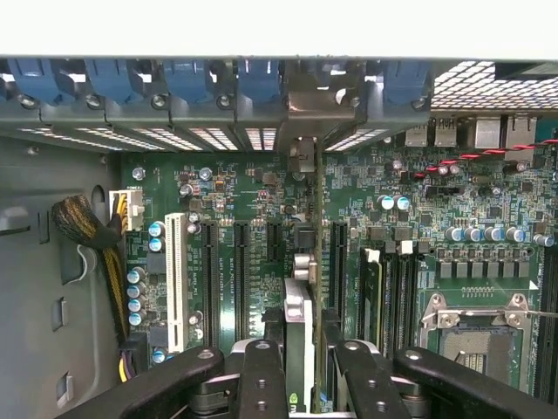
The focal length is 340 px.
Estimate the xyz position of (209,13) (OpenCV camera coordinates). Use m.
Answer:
(-0.013, -0.038, 0.065)

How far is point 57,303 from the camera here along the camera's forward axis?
0.16 m

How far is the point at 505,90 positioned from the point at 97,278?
0.747 ft

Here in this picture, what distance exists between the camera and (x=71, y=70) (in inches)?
3.88

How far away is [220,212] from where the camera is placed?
0.22 m

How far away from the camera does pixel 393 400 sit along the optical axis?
0.254 ft

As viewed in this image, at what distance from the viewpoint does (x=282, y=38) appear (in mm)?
66

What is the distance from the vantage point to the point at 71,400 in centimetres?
17.5

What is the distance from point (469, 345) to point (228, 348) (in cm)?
16.2

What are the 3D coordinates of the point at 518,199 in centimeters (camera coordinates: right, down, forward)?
(15.9, -0.9, 22.5)

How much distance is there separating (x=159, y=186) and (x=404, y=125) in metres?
0.16

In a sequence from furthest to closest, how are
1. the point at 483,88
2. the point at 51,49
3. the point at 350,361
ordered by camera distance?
the point at 483,88 > the point at 350,361 > the point at 51,49

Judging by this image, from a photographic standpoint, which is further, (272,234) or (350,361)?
(272,234)

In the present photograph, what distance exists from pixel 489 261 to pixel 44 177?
0.26m

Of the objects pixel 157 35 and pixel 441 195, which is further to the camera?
pixel 441 195

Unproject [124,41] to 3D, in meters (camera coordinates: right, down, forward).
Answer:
(-0.030, -0.033, 0.065)

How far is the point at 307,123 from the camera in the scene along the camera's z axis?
0.367 ft

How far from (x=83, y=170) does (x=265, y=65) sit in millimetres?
140

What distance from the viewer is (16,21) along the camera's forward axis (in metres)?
0.06

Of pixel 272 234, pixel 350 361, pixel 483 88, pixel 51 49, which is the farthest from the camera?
pixel 272 234

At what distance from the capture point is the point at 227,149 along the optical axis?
20.3 centimetres

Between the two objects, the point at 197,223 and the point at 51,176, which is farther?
the point at 197,223

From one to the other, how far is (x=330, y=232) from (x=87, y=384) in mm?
166
